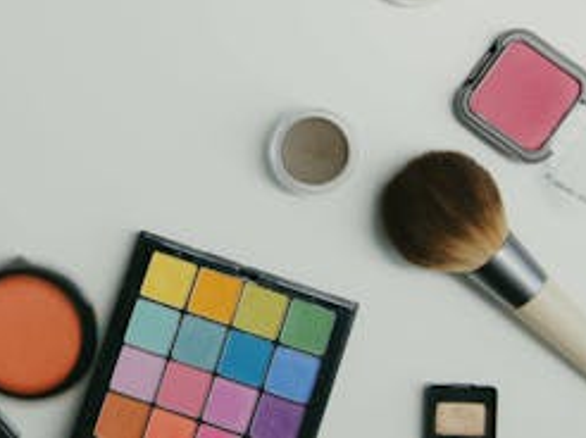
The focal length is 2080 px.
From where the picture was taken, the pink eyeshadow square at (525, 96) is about 80 cm away.
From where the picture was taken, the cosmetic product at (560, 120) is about 80 cm away.
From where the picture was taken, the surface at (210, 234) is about 80 cm away.
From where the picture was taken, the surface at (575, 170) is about 81 cm away.
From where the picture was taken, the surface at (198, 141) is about 80 cm away.
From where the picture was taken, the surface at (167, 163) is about 80 cm away.
